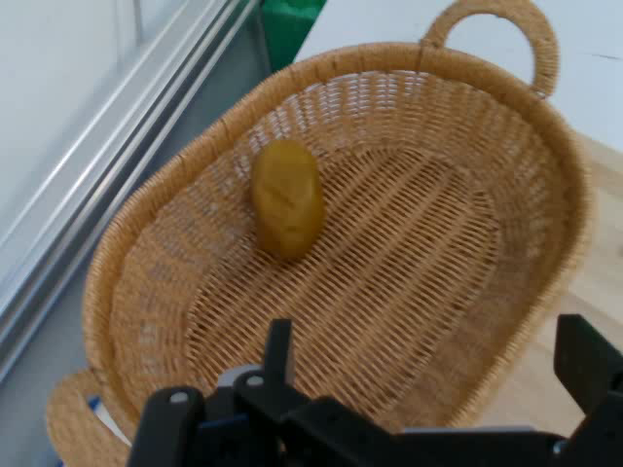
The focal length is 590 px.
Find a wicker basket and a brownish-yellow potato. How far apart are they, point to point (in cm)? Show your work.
Wicker basket: at (453, 242), depth ≈ 44.0 cm
Brownish-yellow potato: at (286, 190), depth ≈ 41.3 cm
Difference across the image ≈ 12.9 cm
Depth difference = 44.0 − 41.3 = 2.7 cm
Distance = √(difference across the image² + depth difference²) = √(12.9² + 2.7²) = 13.2 cm
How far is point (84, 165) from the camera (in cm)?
58.3
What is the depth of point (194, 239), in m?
0.449
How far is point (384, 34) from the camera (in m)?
0.606
